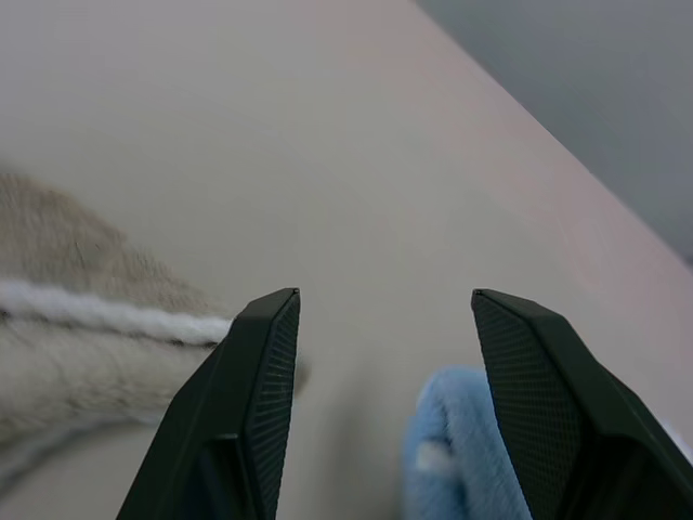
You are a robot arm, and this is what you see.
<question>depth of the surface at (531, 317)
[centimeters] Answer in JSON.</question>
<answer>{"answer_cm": 7.5}</answer>
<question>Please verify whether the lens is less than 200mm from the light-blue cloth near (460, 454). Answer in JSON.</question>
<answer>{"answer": true}</answer>
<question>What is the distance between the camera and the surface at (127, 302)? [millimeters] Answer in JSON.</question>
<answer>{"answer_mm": 125}</answer>
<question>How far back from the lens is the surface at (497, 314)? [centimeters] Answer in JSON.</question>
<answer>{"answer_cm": 8.8}</answer>
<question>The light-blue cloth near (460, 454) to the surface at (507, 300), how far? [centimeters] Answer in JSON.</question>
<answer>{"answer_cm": 4.9}</answer>
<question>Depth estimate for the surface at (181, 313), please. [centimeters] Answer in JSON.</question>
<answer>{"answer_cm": 13.1}</answer>
